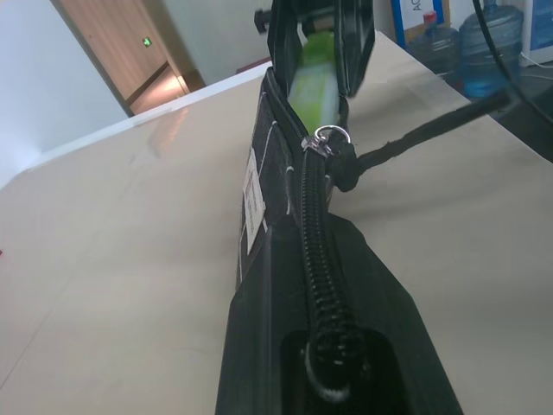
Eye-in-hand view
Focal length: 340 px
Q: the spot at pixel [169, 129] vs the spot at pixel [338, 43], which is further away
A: the spot at pixel [169, 129]
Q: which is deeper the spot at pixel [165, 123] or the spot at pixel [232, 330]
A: the spot at pixel [165, 123]
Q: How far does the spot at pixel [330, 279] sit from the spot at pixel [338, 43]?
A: approx. 128 mm
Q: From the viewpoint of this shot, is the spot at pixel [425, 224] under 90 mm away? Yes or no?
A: no
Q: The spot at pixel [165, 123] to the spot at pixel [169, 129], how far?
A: approx. 51 mm
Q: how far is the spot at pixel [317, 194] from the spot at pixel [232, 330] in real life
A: approx. 36 mm
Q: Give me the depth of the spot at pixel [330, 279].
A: approx. 64 mm
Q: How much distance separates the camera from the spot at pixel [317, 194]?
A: approx. 80 mm
